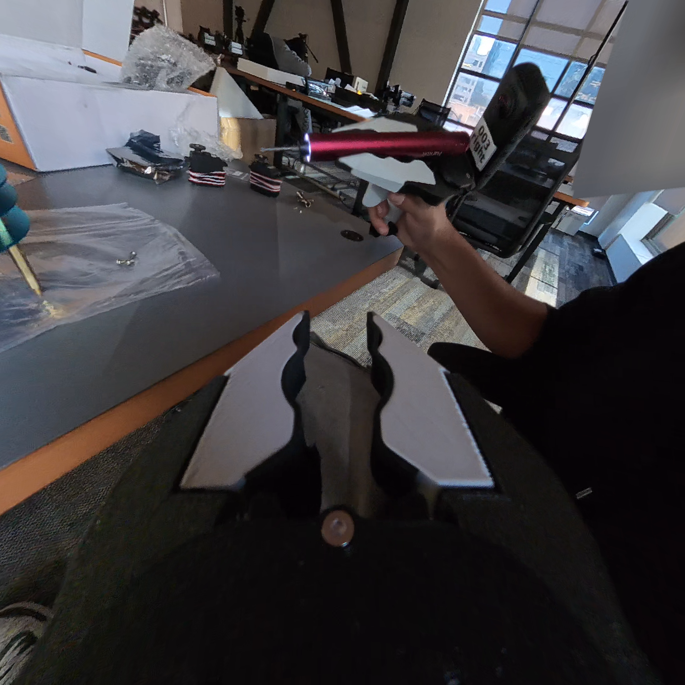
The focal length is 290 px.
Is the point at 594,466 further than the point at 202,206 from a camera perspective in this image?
No

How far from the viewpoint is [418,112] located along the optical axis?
3781mm

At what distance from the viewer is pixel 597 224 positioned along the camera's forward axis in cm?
452.4

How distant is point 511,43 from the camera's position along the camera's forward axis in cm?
409.6

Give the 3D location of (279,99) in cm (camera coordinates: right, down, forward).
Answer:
(-56.3, -217.4, 257.0)

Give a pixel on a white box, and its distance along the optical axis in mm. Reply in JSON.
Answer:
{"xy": [92, 115], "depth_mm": 356}

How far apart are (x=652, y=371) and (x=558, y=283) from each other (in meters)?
3.251

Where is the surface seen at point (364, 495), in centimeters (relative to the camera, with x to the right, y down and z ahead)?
(2.1, 14.5, 27.3)

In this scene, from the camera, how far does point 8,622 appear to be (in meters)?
0.508

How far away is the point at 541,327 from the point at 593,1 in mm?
6058

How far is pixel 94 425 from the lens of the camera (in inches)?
6.22

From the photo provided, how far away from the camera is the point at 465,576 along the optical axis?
0.046 m

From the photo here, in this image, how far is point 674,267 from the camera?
239 millimetres

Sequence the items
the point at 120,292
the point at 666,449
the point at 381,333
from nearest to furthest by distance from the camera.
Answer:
the point at 381,333
the point at 666,449
the point at 120,292

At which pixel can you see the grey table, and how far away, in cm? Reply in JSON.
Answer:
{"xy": [240, 240], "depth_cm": 33.3}

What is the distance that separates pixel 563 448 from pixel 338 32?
280.18 inches

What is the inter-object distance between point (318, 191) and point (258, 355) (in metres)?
3.272

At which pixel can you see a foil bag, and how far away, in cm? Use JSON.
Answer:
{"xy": [144, 159], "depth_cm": 39.4}

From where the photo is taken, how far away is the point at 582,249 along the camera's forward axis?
13.221 ft

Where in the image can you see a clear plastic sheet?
(92,252)

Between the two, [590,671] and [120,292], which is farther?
[120,292]

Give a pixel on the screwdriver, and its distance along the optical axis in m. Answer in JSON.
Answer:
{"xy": [385, 146], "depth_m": 0.256}
